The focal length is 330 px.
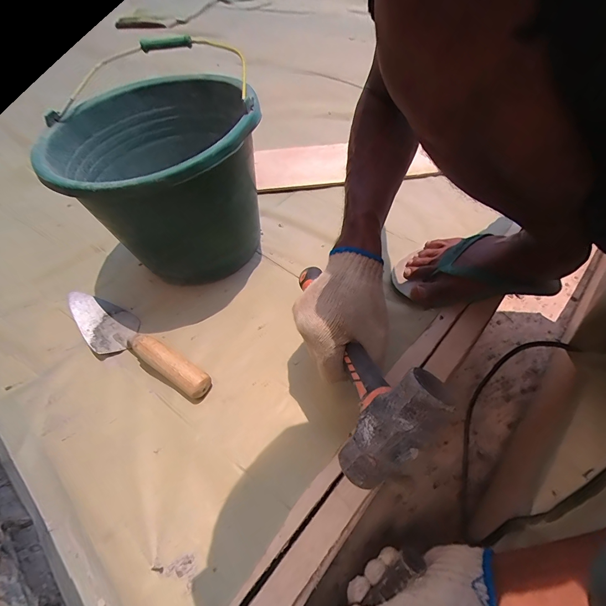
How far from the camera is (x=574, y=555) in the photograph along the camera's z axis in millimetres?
252

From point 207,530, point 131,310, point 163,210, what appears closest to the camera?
point 207,530

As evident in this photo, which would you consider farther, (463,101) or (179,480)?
(179,480)

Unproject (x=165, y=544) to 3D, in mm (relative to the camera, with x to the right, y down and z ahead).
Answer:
(-141, 248, 334)

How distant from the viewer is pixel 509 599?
243 mm

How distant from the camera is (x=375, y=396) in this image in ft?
0.866

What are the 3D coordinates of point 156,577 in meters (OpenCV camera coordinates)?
(-0.143, 0.269, 0.319)

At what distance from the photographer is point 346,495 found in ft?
1.175

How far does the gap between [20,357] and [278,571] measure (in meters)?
0.458

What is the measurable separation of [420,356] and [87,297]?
0.491m

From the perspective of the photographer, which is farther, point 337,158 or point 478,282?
point 337,158

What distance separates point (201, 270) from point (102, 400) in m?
0.225

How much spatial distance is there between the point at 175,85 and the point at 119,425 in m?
0.501

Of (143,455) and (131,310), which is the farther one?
(131,310)

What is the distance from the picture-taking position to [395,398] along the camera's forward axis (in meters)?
0.242

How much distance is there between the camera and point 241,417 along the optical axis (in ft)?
1.338

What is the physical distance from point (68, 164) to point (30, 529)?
43.7 cm

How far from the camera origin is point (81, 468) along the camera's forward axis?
386 mm

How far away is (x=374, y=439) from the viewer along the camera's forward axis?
0.245 metres

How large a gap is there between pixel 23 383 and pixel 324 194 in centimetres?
57.9

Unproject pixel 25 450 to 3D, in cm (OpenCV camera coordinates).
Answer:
(-33.8, 18.0, 39.7)

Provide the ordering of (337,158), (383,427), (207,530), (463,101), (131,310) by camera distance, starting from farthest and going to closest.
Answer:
(337,158) > (131,310) > (207,530) > (383,427) > (463,101)

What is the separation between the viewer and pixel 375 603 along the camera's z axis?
0.922ft
